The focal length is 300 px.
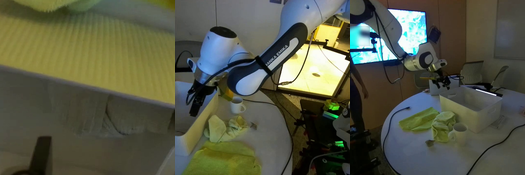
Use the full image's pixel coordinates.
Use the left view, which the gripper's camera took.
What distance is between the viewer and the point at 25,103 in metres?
0.45

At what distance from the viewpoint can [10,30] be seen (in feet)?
0.89

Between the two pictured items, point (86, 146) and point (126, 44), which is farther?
point (86, 146)

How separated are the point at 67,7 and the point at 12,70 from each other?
147 mm

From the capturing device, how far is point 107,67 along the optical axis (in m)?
0.26

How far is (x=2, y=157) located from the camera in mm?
503

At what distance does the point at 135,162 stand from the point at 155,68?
0.22m

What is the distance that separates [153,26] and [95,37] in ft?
0.33

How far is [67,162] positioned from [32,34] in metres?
0.30

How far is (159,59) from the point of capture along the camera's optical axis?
291mm

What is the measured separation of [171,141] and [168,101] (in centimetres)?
12.6

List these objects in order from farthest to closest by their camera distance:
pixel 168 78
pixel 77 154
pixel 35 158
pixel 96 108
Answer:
pixel 77 154 → pixel 96 108 → pixel 168 78 → pixel 35 158

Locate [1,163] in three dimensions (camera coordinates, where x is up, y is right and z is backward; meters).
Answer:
(-0.128, -0.145, -0.494)

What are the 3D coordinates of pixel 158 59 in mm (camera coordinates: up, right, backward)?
(26, 67, -291)

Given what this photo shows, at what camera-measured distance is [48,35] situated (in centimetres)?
27.9

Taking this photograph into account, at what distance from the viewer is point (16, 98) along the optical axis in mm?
445

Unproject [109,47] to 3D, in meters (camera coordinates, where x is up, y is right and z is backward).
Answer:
(0.038, 0.020, -0.288)

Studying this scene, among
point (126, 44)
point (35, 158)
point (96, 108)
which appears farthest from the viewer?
point (96, 108)

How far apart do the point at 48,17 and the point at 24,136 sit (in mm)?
242

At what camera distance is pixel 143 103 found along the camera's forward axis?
1.105 feet

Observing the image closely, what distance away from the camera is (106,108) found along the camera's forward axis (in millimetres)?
366

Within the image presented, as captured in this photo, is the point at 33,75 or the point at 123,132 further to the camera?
the point at 123,132

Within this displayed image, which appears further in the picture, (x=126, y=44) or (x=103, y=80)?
(x=126, y=44)
